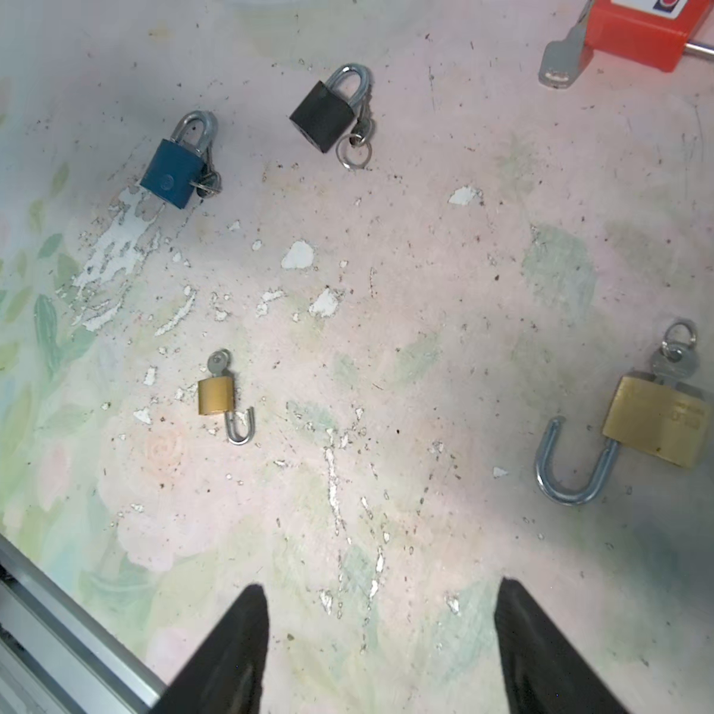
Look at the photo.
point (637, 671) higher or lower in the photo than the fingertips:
Lower.
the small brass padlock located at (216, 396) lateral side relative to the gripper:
Left.
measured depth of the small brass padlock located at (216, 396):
23.9 cm.
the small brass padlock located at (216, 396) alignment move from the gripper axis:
9.2 cm to the left, 3.2 cm down.
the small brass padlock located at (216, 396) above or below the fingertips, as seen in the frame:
Above.
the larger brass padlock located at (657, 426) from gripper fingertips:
14.2 cm.
